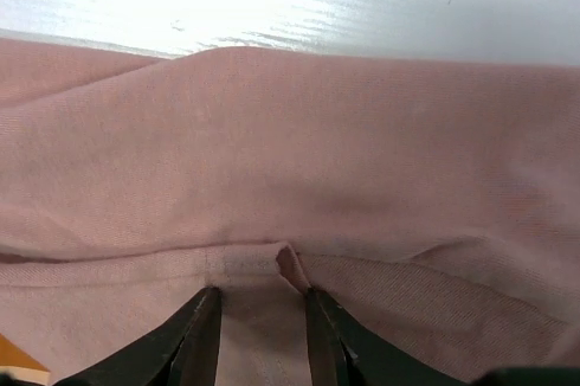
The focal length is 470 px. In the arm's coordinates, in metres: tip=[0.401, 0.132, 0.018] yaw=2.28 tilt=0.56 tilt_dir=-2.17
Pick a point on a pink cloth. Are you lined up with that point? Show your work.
Pink cloth: pixel (71, 187)
Spot straight below the gripper: (264, 289)
Gap right in the picture ≈ -0.065 m
Gap up in the picture ≈ 0.033 m
Picture right, in the arm's axes = (cos(yaw), sin(yaw)) = (cos(2.28), sin(2.28)) = (-0.651, 0.759)
Picture up, in the arm's axes = (-sin(yaw), cos(yaw)) = (-0.759, -0.651)
Move = gap right × picture right + gap up × picture up = -0.065 × (-0.651, 0.759) + 0.033 × (-0.759, -0.651) = (0.017, -0.071) m
Target = tip + move = (0.401, 0.132) + (0.017, -0.071) = (0.418, 0.061) m
Length of the move = √(0.017² + (-0.071)²) = 0.073 m
Lined up (within 0.02 m)? 0.073 ≥ 0.02, so no
